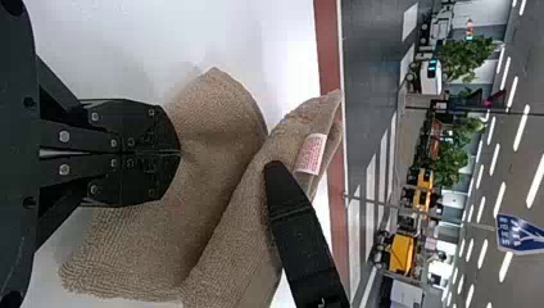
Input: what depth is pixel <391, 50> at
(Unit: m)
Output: 5.01 m
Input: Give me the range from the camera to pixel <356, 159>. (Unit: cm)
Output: 397 cm
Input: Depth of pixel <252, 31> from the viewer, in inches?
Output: 11 in
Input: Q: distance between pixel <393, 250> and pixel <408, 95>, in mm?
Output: 3665 mm
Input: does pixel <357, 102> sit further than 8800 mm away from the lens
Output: No
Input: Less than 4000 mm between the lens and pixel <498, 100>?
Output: No
